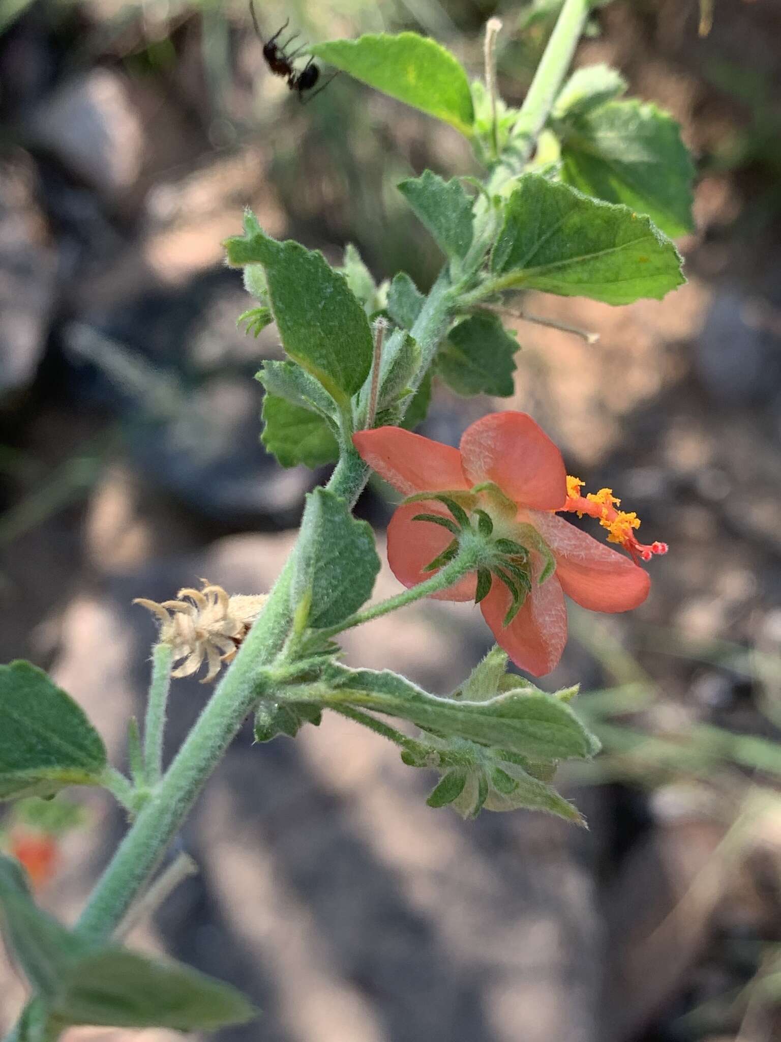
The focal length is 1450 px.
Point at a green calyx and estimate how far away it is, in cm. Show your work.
Location: (488, 541)
Edges: (433, 492), (540, 582)
Size in the image = √((540 - 433)² + (582 - 492)²) = 140 px
True size ≈ 1.2 cm
Depth = focal length × true size / size in the image = 1450 × 1.2 / 140 = 12.4 cm
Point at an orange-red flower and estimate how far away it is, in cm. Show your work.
Location: (512, 509)
Edges: (362, 430), (628, 609)
Size in the image = √((628 - 362)² + (609 - 430)²) = 321 px
True size ≈ 2.8 cm
Depth = focal length × true size / size in the image = 1450 × 2.8 / 321 = 12.6 cm
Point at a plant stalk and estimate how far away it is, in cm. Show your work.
Location: (156, 713)
Edges: (150, 787), (162, 644)
Size in the image = √((162 - 150)² + (787 - 644)²) = 144 px
True size ≈ 1.2 cm
Depth = focal length × true size / size in the image = 1450 × 1.2 / 144 = 12.1 cm
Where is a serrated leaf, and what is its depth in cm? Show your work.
Location: (471, 719)
Edges: (327, 682), (598, 744)
Size in the image = √((598 - 327)² + (744 - 682)²) = 278 px
True size ≈ 2.2 cm
Depth = focal length × true size / size in the image = 1450 × 2.2 / 278 = 11.5 cm
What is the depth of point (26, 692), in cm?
12.5
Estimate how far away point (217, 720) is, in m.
0.121
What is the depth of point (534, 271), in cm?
13.4
